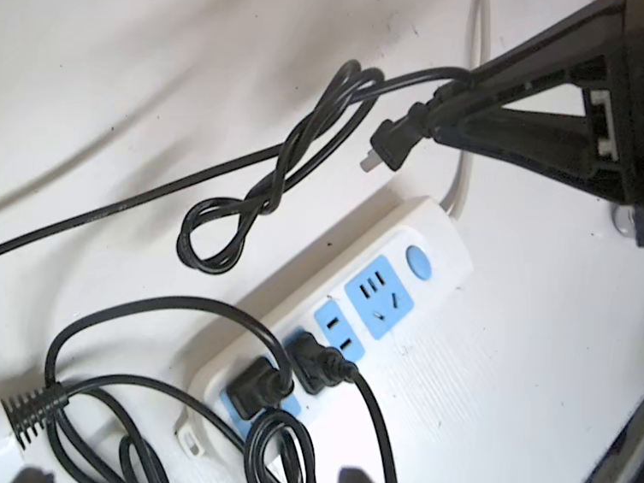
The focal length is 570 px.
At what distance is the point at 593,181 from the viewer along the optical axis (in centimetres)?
26.2

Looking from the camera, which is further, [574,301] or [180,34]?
[574,301]

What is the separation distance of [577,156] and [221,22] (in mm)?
208

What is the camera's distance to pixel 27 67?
0.931 feet

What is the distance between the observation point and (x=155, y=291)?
0.306 metres

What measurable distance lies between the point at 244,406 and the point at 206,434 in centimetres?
2.4

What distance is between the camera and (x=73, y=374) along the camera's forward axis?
11.02 inches

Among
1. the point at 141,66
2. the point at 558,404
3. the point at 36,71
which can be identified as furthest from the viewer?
the point at 558,404

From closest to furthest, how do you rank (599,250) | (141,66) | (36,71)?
(36,71), (141,66), (599,250)

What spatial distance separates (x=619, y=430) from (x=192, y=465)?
0.993ft

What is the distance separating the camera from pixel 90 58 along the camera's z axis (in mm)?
302

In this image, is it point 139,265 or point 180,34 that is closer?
point 139,265

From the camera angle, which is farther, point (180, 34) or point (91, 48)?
point (180, 34)

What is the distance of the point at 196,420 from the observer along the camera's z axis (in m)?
0.294

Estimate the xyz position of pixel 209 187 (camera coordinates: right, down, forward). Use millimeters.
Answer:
(-68, -30, 329)

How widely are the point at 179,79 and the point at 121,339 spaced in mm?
145

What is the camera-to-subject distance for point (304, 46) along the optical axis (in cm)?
37.5

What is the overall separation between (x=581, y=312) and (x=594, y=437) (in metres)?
0.076

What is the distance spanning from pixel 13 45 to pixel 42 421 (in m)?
0.187

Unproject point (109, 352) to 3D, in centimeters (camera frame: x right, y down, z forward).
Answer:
(-11.3, 5.4, 29.0)

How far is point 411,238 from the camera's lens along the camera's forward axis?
359mm

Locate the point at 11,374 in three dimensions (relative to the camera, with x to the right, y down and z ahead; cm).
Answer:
(-15.4, 6.2, 26.5)

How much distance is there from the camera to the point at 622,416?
1.513 ft
